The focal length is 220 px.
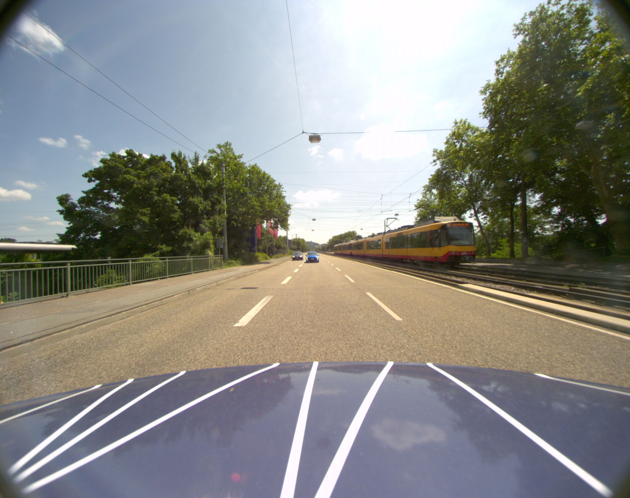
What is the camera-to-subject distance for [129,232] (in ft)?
64.8

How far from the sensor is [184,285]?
10.6m

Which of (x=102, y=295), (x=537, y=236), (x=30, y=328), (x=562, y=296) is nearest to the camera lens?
(x=30, y=328)

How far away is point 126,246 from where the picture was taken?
16.3 m

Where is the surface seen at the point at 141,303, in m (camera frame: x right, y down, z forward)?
(-5.47, 1.63, 6.93)

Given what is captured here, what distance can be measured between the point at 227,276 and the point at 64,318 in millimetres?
8677

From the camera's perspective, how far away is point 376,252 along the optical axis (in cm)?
3150

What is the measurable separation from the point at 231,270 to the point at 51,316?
1278 cm

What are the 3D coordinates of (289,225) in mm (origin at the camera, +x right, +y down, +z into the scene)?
(-3584, -3512, 29987)

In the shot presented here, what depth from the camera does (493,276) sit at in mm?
12866

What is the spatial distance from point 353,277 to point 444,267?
7438mm

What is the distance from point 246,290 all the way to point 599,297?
11871mm

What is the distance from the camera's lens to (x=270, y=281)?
1250cm

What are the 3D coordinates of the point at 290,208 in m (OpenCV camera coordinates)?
(-3.55, -6.07, 30.93)

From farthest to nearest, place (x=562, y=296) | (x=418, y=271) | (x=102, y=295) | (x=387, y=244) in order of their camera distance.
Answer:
1. (x=387, y=244)
2. (x=418, y=271)
3. (x=102, y=295)
4. (x=562, y=296)

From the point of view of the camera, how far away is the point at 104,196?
20.4m

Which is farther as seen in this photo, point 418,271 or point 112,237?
point 112,237

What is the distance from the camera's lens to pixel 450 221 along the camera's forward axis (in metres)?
14.6

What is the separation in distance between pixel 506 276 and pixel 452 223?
4.23 metres

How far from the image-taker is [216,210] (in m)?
21.5

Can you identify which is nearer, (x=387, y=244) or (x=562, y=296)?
(x=562, y=296)

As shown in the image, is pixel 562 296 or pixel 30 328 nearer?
pixel 30 328

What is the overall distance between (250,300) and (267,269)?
43.6 ft
